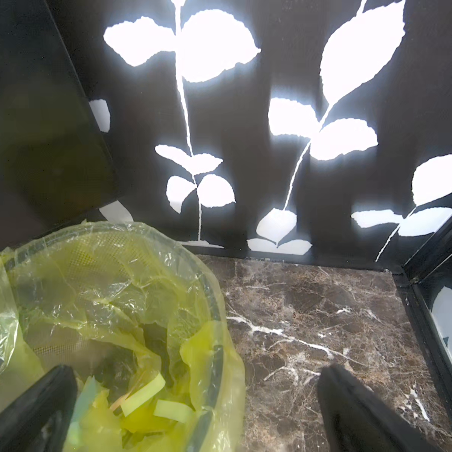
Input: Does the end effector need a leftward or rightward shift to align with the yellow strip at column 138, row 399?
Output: left
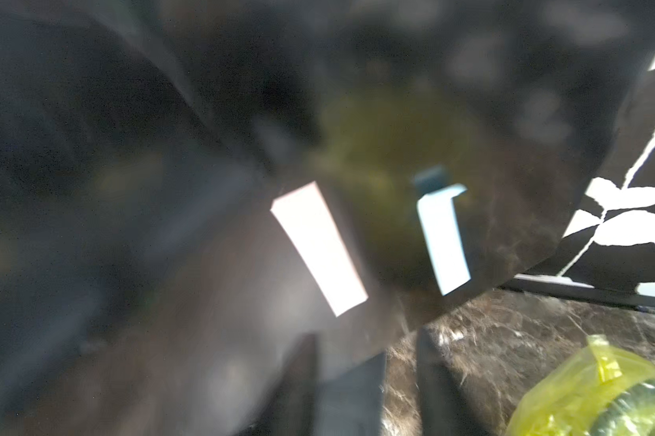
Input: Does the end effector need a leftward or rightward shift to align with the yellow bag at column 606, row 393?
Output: right
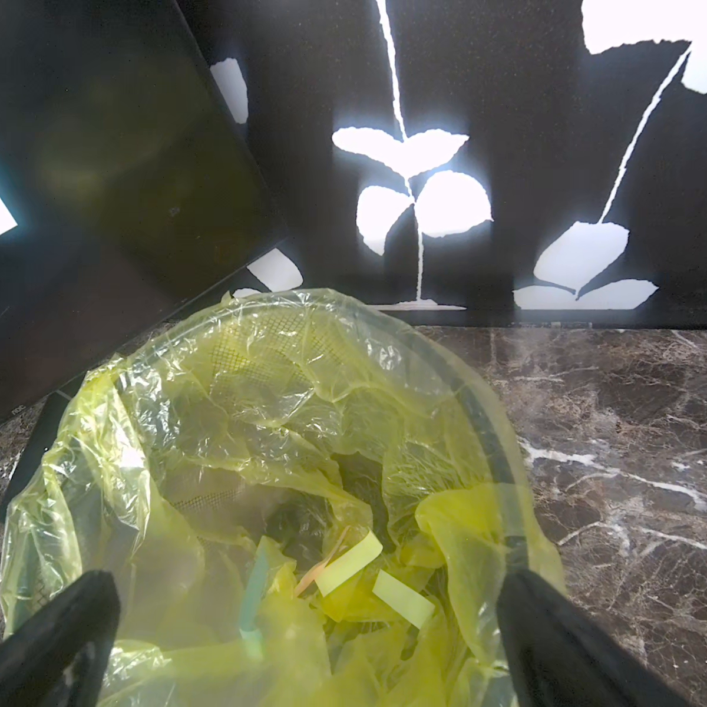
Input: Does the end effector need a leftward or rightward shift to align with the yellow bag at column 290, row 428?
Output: left
